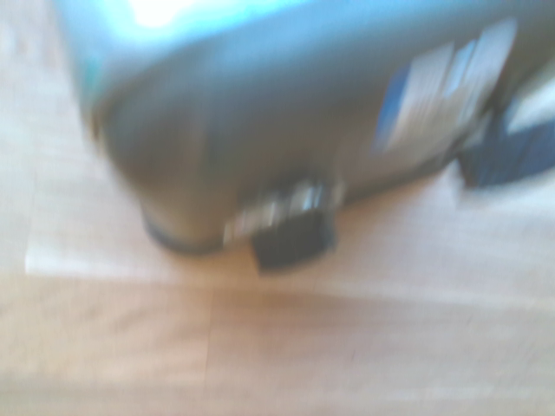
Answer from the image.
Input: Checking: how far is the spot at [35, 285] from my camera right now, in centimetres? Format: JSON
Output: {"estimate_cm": 29.6}
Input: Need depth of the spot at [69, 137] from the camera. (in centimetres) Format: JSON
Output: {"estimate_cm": 30.6}
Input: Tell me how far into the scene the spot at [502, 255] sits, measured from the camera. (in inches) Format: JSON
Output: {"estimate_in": 12.5}
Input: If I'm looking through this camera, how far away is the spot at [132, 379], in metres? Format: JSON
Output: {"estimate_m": 0.294}
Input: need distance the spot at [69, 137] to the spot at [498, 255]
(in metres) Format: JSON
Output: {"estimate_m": 0.262}
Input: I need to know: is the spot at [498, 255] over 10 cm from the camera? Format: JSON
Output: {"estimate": true}
